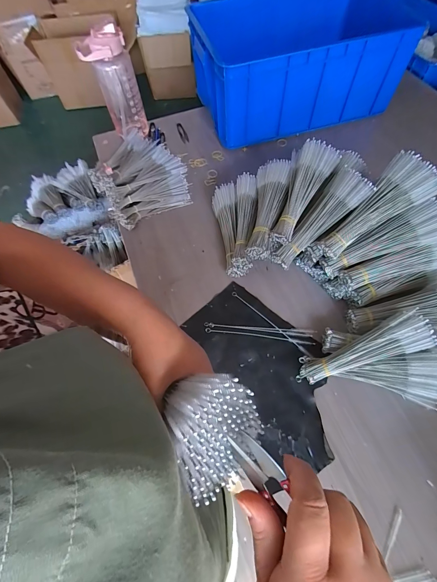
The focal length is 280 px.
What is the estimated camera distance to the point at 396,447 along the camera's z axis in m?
0.52

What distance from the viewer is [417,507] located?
0.48 m

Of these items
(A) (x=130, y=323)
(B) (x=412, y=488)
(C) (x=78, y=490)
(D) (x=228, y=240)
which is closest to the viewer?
(C) (x=78, y=490)

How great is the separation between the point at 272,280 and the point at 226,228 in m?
0.17

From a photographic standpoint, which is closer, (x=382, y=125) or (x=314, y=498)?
(x=314, y=498)

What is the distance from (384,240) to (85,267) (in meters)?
0.57

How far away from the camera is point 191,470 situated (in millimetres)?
203

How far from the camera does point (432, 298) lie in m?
0.59

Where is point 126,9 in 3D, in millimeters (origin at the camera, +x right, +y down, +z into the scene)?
(-664, -2028, 2063)

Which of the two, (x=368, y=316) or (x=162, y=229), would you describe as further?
(x=162, y=229)

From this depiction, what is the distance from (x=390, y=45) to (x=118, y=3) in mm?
2157

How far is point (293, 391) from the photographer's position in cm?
56.8

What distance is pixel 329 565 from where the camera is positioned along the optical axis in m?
0.16

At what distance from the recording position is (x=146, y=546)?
0.428ft

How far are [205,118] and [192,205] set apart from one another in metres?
0.40

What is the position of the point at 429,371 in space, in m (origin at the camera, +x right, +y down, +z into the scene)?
(0.376, 0.143, 0.506)

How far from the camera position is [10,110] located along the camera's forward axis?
197.9 centimetres

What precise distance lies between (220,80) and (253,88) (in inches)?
4.12

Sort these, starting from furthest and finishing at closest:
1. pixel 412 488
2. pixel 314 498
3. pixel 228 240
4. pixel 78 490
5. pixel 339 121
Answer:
1. pixel 339 121
2. pixel 228 240
3. pixel 412 488
4. pixel 314 498
5. pixel 78 490

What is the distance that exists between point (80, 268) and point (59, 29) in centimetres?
263.0

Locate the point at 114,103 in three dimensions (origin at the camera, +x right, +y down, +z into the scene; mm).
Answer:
(-317, -573, 873)

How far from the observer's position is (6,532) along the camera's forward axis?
0.300 ft
